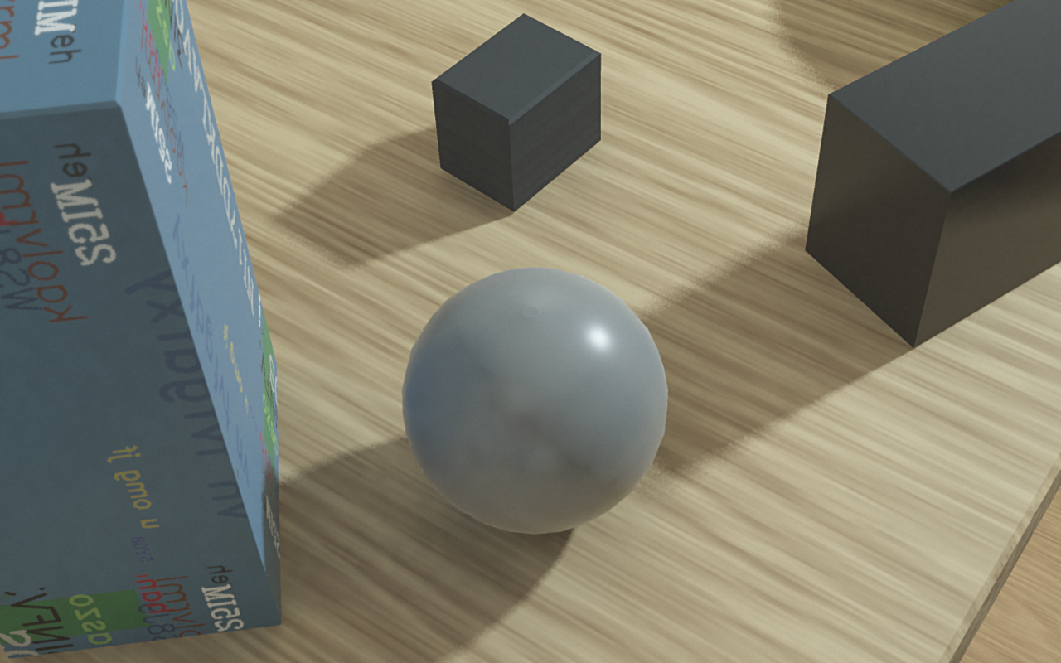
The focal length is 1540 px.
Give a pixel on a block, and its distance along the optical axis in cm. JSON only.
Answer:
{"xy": [518, 110], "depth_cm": 45.2}

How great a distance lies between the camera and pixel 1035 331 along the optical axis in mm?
439

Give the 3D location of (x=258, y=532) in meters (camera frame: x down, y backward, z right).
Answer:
(0.047, -0.362, -0.064)

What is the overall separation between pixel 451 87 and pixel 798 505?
16.1 centimetres

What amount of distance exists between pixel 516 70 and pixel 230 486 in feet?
0.588

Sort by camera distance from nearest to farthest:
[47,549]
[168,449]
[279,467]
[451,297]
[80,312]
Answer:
[80,312] < [168,449] < [47,549] < [451,297] < [279,467]

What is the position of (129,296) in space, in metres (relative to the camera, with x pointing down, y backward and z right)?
(-0.007, -0.290, -0.075)

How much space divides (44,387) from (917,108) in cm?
23.7

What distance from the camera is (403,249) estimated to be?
1.539 ft

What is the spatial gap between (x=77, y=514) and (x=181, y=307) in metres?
0.072

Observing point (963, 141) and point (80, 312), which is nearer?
point (80, 312)

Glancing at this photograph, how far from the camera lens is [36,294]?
28.6 cm

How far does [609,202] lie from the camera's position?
0.479 m

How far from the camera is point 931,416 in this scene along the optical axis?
421mm

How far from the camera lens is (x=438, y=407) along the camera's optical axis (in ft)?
1.189

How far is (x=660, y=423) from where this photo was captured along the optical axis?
37.5 centimetres

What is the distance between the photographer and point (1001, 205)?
41.0 centimetres

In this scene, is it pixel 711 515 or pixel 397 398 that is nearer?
pixel 711 515
